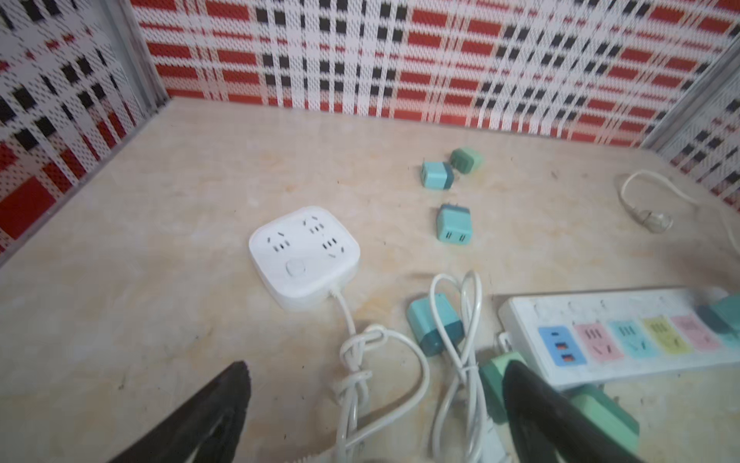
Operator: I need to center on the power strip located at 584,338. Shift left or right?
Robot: right
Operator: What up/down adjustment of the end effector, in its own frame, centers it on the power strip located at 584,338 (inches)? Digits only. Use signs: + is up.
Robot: -4.5
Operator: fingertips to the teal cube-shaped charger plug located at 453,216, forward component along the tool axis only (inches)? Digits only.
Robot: 10.0
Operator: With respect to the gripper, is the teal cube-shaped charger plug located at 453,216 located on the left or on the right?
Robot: right
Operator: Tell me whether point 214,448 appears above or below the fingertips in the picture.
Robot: below
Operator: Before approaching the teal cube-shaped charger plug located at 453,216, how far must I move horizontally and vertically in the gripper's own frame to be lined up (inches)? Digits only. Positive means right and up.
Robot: 4.2, -2.1
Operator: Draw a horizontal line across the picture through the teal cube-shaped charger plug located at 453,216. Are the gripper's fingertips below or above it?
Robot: below
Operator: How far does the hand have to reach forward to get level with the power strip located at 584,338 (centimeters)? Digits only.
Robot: 11.6
